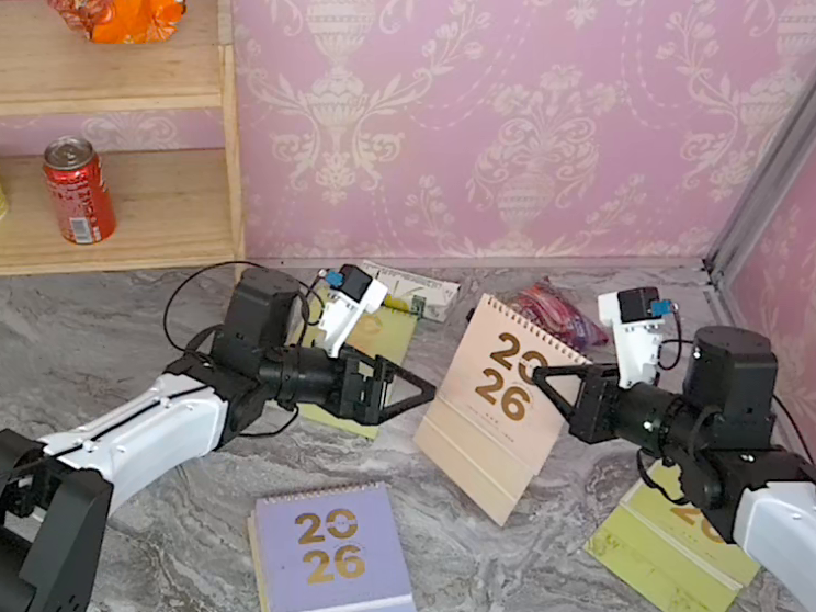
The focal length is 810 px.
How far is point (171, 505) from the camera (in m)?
0.979
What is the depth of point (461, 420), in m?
0.918
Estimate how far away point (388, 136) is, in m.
1.087
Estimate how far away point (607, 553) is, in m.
0.934
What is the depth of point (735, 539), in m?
0.620
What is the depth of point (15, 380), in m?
1.100
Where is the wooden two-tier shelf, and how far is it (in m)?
(1, 60), 0.821 m
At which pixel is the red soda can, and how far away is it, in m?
(81, 188), 0.883 m
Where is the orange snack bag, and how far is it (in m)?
(142, 6), 0.779 m
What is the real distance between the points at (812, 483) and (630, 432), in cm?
16.2
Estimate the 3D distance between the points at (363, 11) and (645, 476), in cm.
60.0
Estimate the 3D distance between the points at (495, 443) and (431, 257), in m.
0.446
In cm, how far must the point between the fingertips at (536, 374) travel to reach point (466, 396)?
9.0
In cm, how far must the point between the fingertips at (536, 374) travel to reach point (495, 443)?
9.3
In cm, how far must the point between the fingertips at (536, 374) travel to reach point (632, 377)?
11.1
